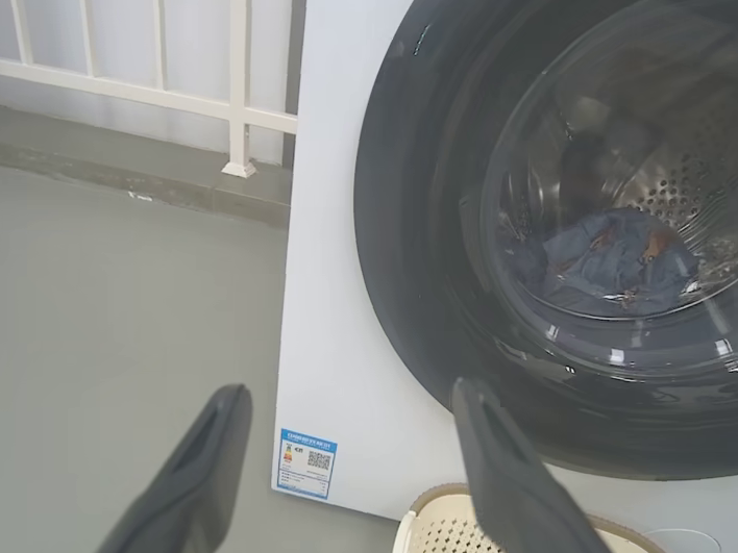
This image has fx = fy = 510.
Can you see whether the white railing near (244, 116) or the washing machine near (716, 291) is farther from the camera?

the white railing

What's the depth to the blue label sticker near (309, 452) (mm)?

558 millimetres

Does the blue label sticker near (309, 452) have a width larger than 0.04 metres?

yes

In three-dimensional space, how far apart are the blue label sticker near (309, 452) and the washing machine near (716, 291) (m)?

0.433 metres

